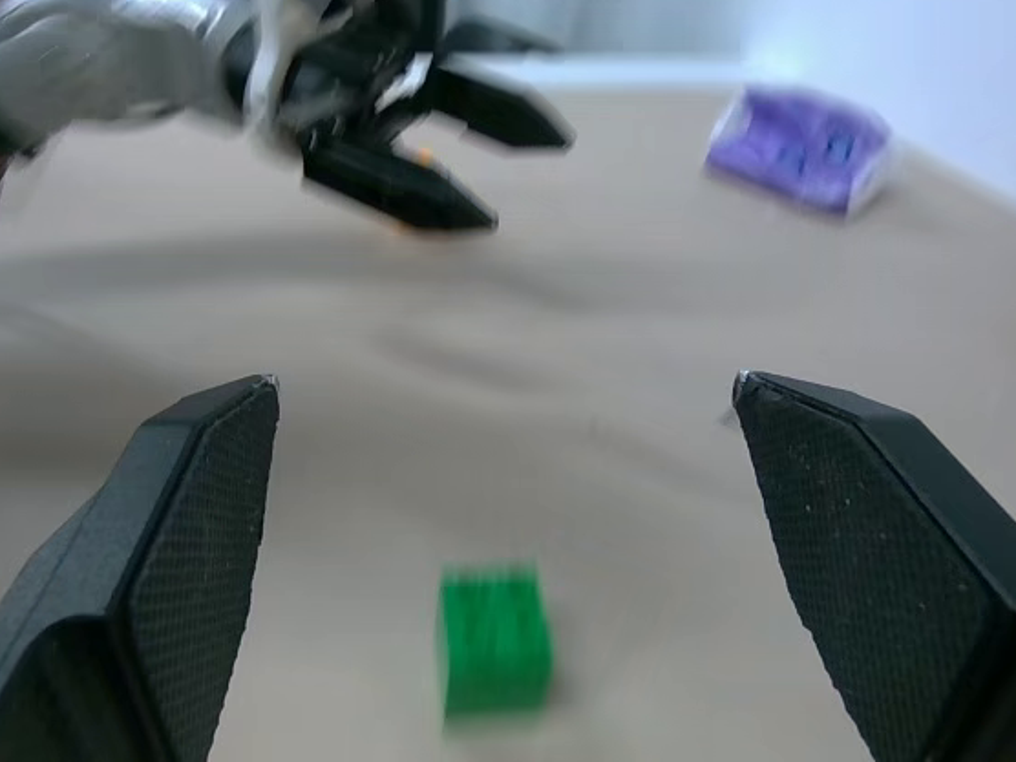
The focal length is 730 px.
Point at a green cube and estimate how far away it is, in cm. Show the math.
Pixel: (494, 629)
Edge pixels: (489, 568), (499, 709)
Size in the image = sqrt((499 - 489)^2 + (709 - 568)^2) = 141 px
Physical size: about 3.9 cm
Distance = focal length * physical size / size in the image = 730 * 3.9 / 141 = 20.2 cm
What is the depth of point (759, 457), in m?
0.095
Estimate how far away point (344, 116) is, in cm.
29.7
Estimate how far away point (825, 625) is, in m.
0.080
